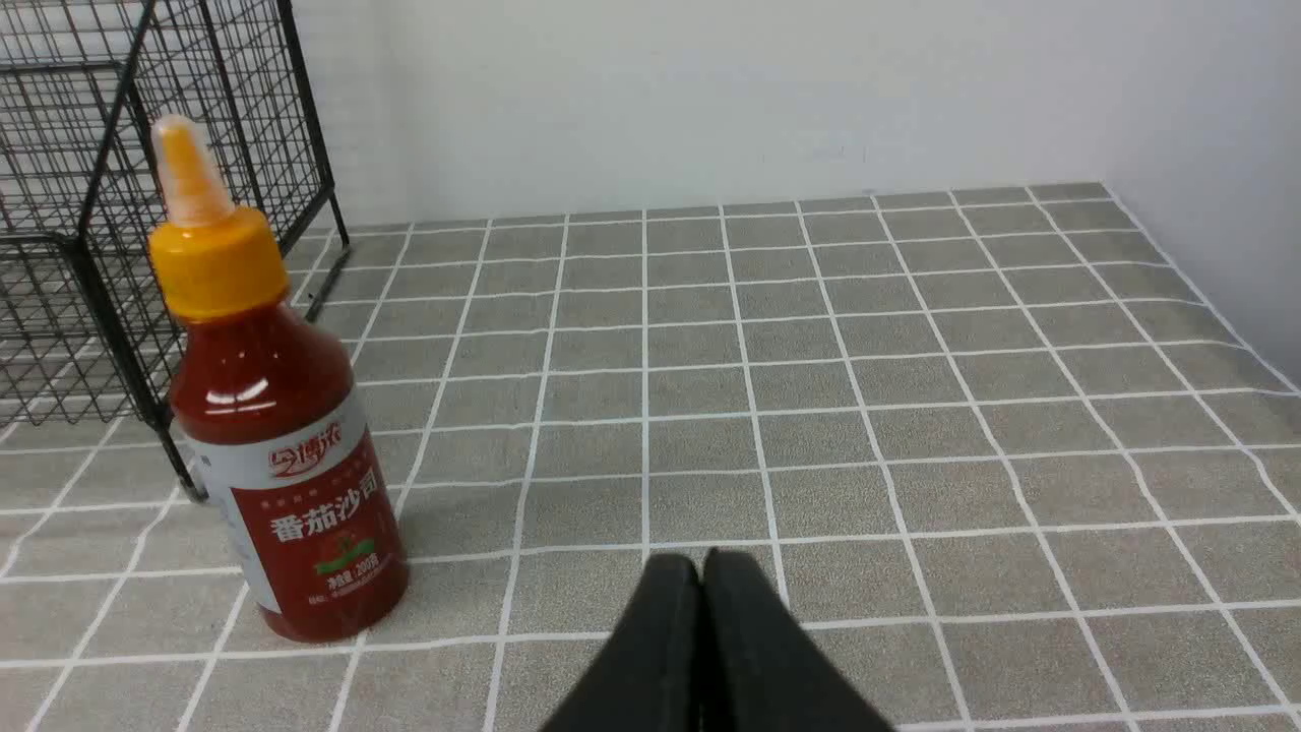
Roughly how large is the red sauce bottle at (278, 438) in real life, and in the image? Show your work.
Physical size ~ 17.6 cm
Opposite edges: (171, 116), (345, 637)
Size in pixels = sqrt((345 - 171)**2 + (637 - 116)**2) = 549 px
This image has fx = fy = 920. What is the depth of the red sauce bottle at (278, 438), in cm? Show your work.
Distance = focal length * physical size / size in pixels = 920 * 17.6 / 549 = 29.5 cm
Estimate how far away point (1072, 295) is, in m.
0.479
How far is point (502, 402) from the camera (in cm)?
43.0
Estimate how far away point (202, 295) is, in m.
0.250
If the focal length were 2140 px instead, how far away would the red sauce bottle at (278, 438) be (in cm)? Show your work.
Distance = focal length * physical size / size in pixels = 2140 * 17.6 / 549 = 68.6 cm
